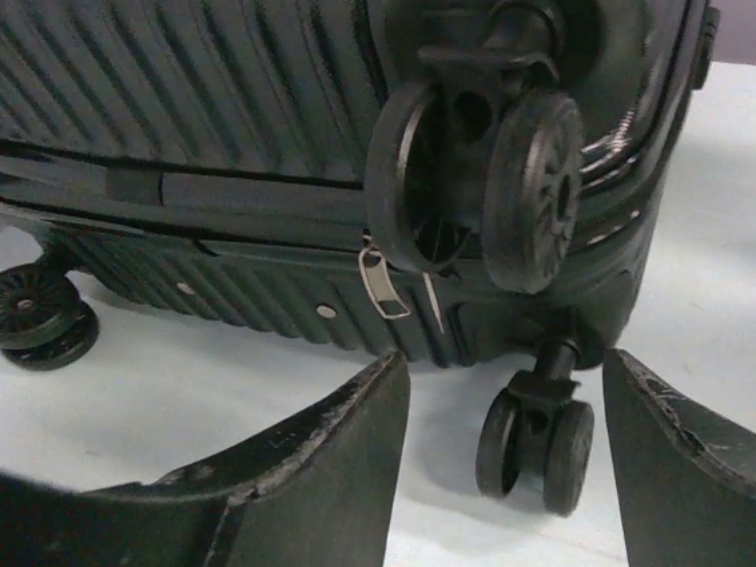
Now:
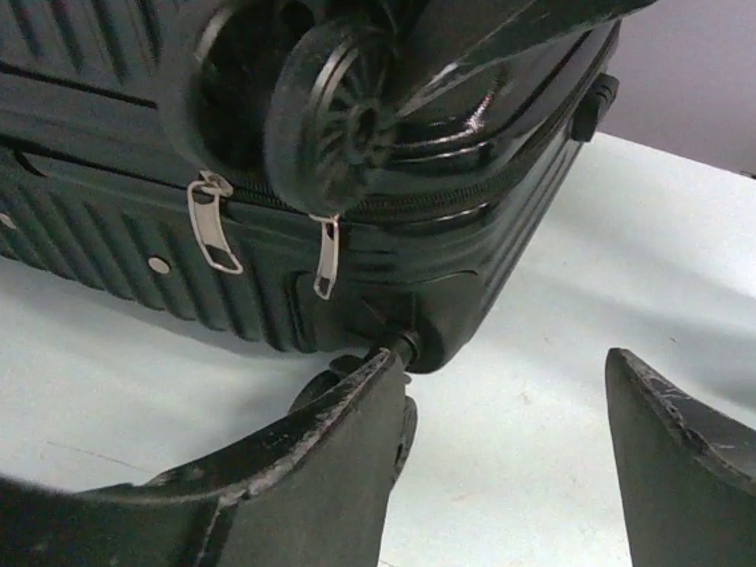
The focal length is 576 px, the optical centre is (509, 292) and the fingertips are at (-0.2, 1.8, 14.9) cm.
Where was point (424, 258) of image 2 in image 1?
[581, 274]
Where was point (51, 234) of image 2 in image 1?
[224, 295]
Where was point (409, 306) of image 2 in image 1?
[569, 317]
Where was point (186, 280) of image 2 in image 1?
[352, 319]
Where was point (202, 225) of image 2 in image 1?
[373, 284]
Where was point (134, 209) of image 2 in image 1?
[304, 271]
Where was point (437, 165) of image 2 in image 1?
[593, 191]
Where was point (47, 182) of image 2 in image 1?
[222, 258]
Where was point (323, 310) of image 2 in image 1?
[488, 330]
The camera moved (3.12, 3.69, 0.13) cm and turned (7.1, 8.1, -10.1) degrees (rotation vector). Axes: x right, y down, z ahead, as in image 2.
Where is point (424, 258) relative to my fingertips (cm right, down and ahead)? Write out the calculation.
In image 1: (581, 274)
Lens distortion: small
Without the rotation = (581, 274) rotated by (-7.1, -8.1, 10.1) degrees = (495, 351)
Disparity in y = 351 - 258 = 93 px
Pixels from centre = 351 - 292 = 59 px
Depth = (focal length * move down - pixels from centre * move ahead) / disparity = (576 * 3.69 - 59 * 0.13) / 93 = (2125.44 - 7.67) / 93 = 2117.77 / 93 = 22.8 cm
Right of the camera = (x - centre x) * depth / focal length = (424 - 509) * 22.8 / 576 = -3.4 cm
Down from the camera = (y - centre y) * depth / focal length = (258 - 292) * 22.8 / 576 = -1.3 cm
From the fingertips = (right, down, depth) - fingertips = (-3.4, -1.3, 22.8) - (-0.2, 1.8, 14.9) = (-3.2, -3.1, 7.9) cm
Is that point where the fingertips would close? no
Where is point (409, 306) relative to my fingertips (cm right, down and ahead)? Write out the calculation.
In image 1: (569, 317)
Lens distortion: small
Without the rotation = (569, 317) rotated by (-7.1, -8.1, 10.1) degrees = (476, 392)
Disparity in y = 392 - 306 = 86 px
Pixels from centre = 392 - 292 = 100 px
Depth = (focal length * move down - pixels from centre * move ahead) / disparity = (576 * 3.69 - 100 * 0.13) / 86 = (2125.44 - 13) / 86 = 2112.44 / 86 = 24.6 cm
Right of the camera = (x - centre x) * depth / focal length = (409 - 509) * 24.6 / 576 = -4.3 cm
Down from the camera = (y - centre y) * depth / focal length = (306 - 292) * 24.6 / 576 = 0.6 cm
From the fingertips = (right, down, depth) - fingertips = (-4.3, 0.6, 24.6) - (-0.2, 1.8, 14.9) = (-4.1, -1.2, 9.7) cm
Is that point where the fingertips would close? no
